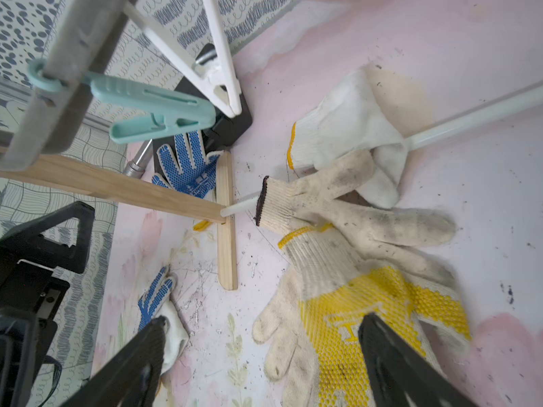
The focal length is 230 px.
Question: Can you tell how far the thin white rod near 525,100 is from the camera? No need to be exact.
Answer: 187 mm.

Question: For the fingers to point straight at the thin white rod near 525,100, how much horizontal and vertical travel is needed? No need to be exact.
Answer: Right 216 mm / up 72 mm.

